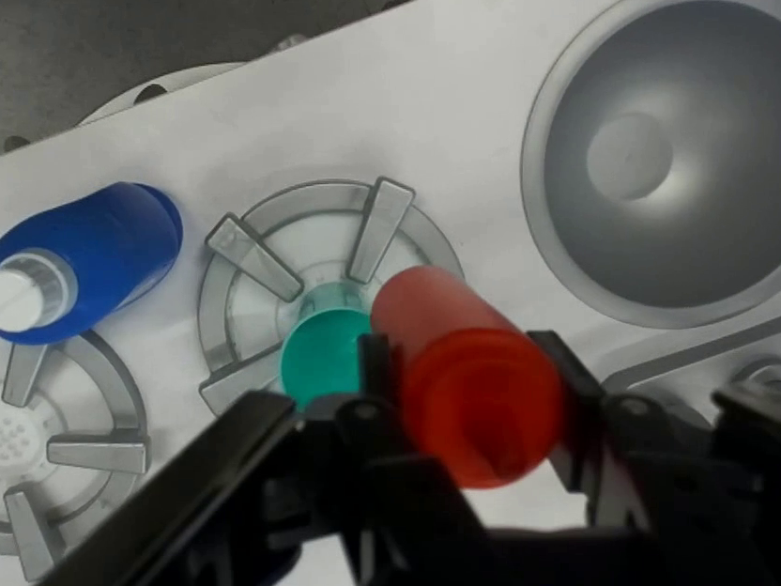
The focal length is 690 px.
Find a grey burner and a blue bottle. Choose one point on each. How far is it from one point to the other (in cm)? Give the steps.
Grey burner: pixel (332, 231), depth ≈ 32.4 cm
Blue bottle: pixel (86, 254), depth ≈ 23.4 cm
Gap in the image plane ≈ 8.4 cm
Depth gap = 32.4 - 23.4 = 9.0 cm
Total distance = sqrt(gap in the image plane^2 + depth gap^2) = sqrt(8.4^2 + 9.0^2) = 12.3 cm
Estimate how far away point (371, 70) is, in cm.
31.2
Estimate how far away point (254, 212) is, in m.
0.32
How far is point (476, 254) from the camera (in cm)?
33.2
